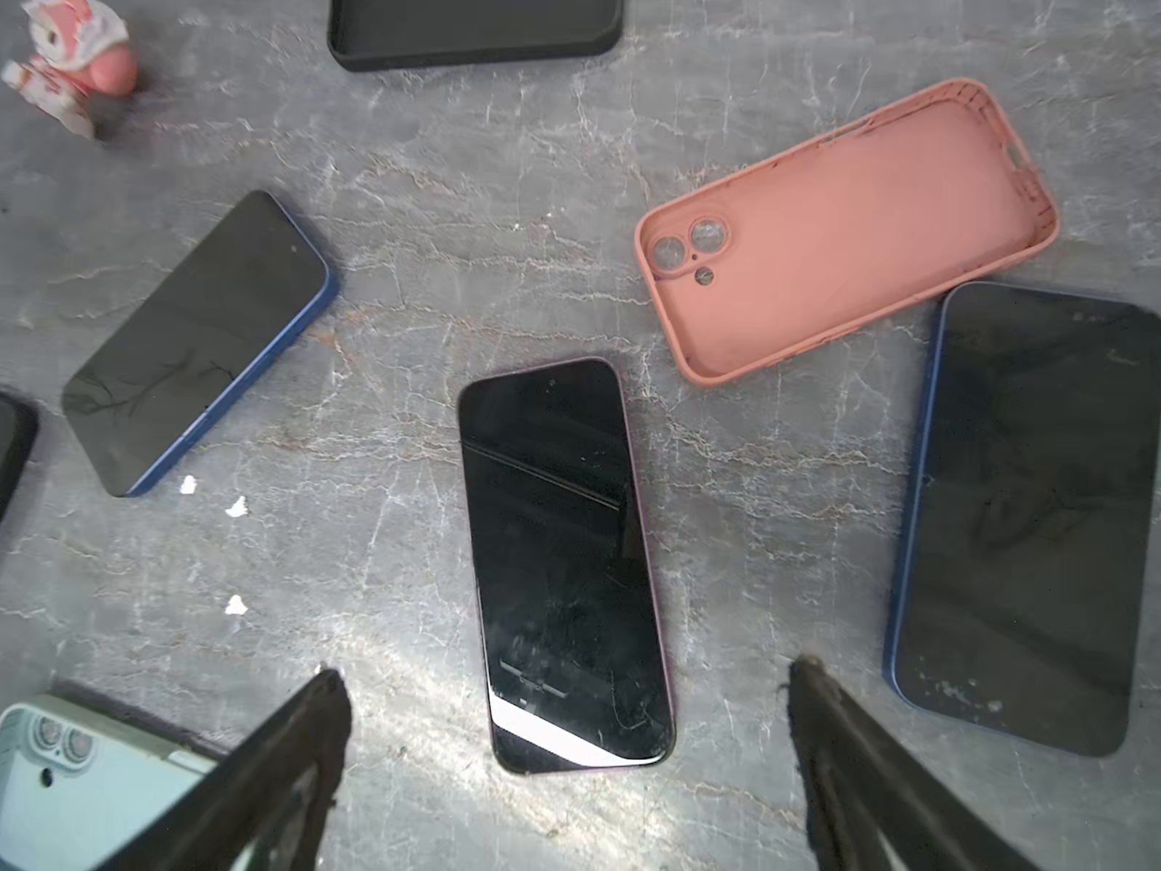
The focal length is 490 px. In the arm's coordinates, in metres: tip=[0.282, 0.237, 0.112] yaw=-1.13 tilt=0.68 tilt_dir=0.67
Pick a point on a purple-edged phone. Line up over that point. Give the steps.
Purple-edged phone: pixel (561, 557)
Going straight down, the gripper lands at: (606, 606)
Gap right in the picture ≈ -0.017 m
Gap up in the picture ≈ 0.018 m
Picture right, in the arm's axes = (cos(yaw), sin(yaw)) = (cos(-1.13), sin(-1.13)) = (0.427, -0.904)
Picture up, in the arm's axes = (-sin(yaw), cos(yaw)) = (0.904, 0.427)
Move = gap right · picture right + gap up · picture up = -0.017 · (0.427, -0.904) + 0.018 · (0.904, 0.427) = (0.009, 0.023) m
New position = tip + move = (0.282, 0.237) + (0.009, 0.023) = (0.291, 0.260) m
Length of the move = √(0.009² + 0.023²) = 0.025 m
Lined up already (within 0.02 m)? 0.025 ≥ 0.02, so no
